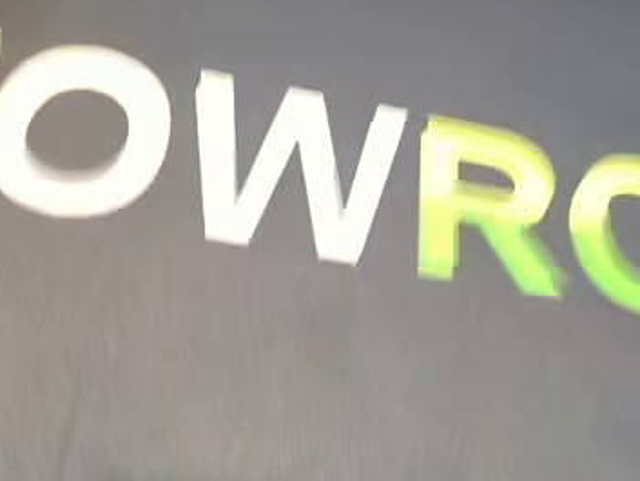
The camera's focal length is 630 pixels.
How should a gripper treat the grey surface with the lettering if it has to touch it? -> It should touch the surface gently and avoid scraping the lettering.
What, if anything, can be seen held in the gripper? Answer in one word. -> Nothing
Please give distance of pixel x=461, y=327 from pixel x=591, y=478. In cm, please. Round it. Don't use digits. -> four centimetres
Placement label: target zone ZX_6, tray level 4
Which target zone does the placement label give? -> The label gives target zone ZX_6.
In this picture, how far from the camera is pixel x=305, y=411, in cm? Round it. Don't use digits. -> fourteen centimetres
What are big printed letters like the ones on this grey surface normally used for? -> They are normally used to spell out a name or message for people to read.
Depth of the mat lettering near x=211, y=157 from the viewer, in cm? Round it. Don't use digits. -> sixteen centimetres
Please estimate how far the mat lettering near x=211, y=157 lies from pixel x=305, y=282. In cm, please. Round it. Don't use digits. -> four centimetres
